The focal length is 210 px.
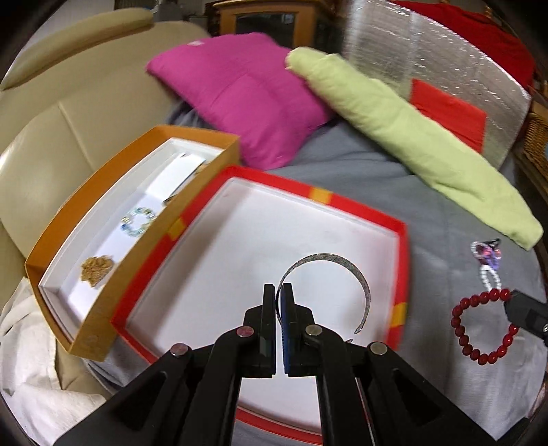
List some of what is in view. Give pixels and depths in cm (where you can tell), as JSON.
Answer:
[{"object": "red tray", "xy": [401, 247], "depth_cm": 22.9}, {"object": "silver bangle", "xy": [343, 271]}]

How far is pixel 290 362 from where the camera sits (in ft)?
0.214

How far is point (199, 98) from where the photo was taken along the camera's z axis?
0.303 meters

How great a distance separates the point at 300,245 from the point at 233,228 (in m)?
0.085

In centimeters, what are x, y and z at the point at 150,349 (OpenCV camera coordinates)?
(-12.8, 11.8, 16.8)

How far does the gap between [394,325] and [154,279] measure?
26.3 centimetres

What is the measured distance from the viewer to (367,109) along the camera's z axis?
0.326m

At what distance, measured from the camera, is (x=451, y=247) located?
0.877ft

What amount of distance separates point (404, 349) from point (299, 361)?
0.188 m

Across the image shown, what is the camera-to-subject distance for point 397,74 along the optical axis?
0.603m

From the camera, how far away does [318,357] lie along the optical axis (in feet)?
0.222

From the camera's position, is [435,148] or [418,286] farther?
[435,148]

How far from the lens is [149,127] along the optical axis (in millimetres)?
341

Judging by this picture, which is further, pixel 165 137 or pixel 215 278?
pixel 165 137

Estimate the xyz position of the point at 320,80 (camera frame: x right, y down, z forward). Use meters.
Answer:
(0.089, -0.297, 0.318)

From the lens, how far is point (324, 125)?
0.424 meters

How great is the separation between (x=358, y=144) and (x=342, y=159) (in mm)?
91

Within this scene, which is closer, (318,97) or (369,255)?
(369,255)
